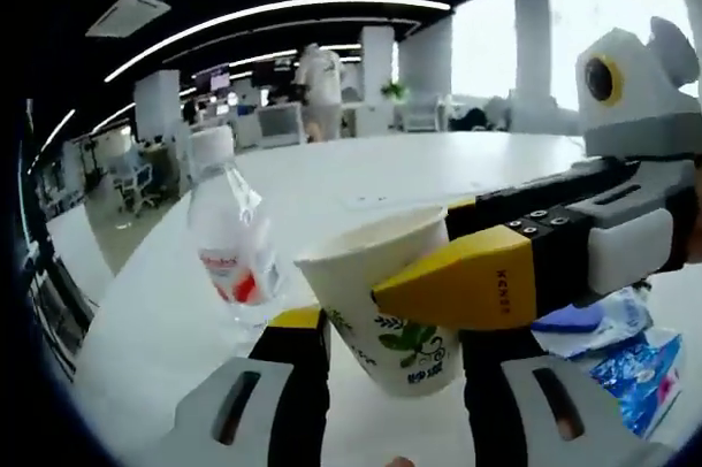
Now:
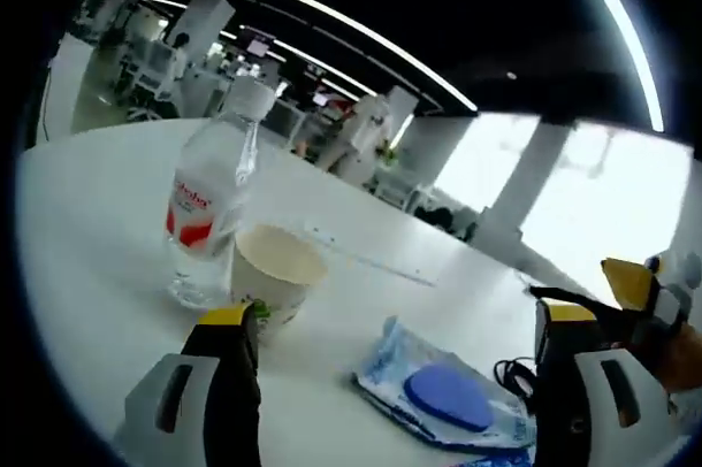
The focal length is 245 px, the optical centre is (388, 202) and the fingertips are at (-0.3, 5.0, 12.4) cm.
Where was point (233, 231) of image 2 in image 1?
[274, 264]
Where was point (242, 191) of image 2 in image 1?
[257, 226]
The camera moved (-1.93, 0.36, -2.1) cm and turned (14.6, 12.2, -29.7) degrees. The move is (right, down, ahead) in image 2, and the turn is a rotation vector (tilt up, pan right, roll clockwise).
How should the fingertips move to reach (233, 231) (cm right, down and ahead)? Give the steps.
In image 1: (274, 264)
Lens distortion: too large to triangulate
Depth by eye ≈ 14.5 cm
Right of the camera ≈ -10.9 cm
Down from the camera ≈ 2.1 cm
Offset = (right, down, depth) - fingertips = (-10.9, 2.1, 14.5) - (-0.3, 5.0, 12.4) = (-10.6, -2.9, 2.1) cm
Between the fingers? no
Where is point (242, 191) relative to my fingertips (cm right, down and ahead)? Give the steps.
In image 1: (257, 226)
Lens distortion: too large to triangulate
Depth by eye ≈ 13.7 cm
Right of the camera ≈ -9.4 cm
Down from the camera ≈ -0.7 cm
Offset = (right, down, depth) - fingertips = (-9.4, -0.7, 13.7) - (-0.3, 5.0, 12.4) = (-9.1, -5.7, 1.3) cm
Between the fingers? no
